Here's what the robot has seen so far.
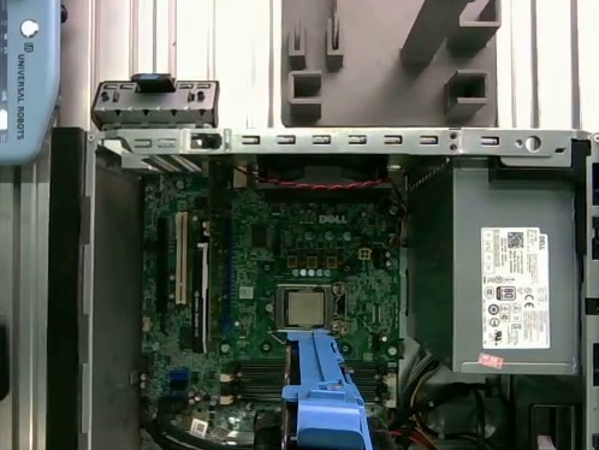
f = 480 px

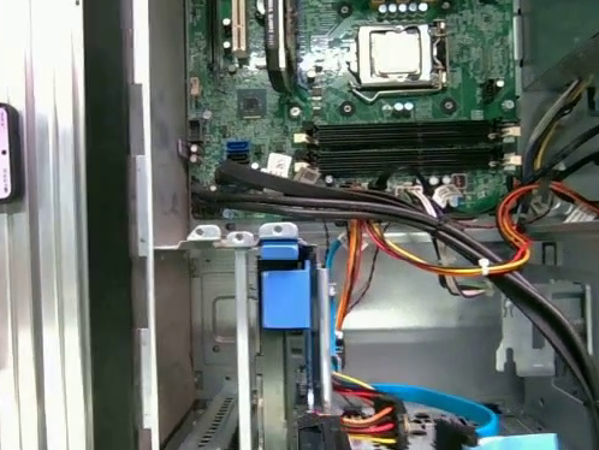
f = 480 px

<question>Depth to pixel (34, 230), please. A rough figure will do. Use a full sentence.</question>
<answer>Seen from the camera, pixel (34, 230) lies at a depth of 381 mm.</answer>
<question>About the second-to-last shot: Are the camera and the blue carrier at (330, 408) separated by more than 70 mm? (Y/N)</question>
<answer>Y.</answer>
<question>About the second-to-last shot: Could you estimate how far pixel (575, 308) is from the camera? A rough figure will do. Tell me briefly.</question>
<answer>The camera sees pixel (575, 308) at a depth of 299 mm.</answer>
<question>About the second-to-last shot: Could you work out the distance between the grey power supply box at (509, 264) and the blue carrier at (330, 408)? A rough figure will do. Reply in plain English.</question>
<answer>Straight-line distance, the grey power supply box at (509, 264) to the blue carrier at (330, 408): 221 mm.</answer>
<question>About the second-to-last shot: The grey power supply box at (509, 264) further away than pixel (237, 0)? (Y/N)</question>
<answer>N.</answer>
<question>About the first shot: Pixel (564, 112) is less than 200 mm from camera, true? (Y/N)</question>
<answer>N.</answer>
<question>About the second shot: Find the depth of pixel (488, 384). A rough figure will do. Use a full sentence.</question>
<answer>The distance from the camera to pixel (488, 384) comes out to 361 mm.</answer>
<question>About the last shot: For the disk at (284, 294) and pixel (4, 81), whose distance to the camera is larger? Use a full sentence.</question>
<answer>Between pixel (4, 81) and the disk at (284, 294), the one that lies farther from the camera is pixel (4, 81).</answer>
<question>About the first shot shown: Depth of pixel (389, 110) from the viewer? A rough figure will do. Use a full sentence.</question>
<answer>From where the picture was taken, pixel (389, 110) is about 466 mm away.</answer>
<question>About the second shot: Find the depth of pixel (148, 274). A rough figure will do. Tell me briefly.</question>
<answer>Pixel (148, 274) has a depth from the camera of 207 mm.</answer>
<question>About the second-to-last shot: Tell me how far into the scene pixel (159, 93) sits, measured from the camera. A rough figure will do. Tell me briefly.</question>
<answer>The scene depth at pixel (159, 93) is 344 mm.</answer>
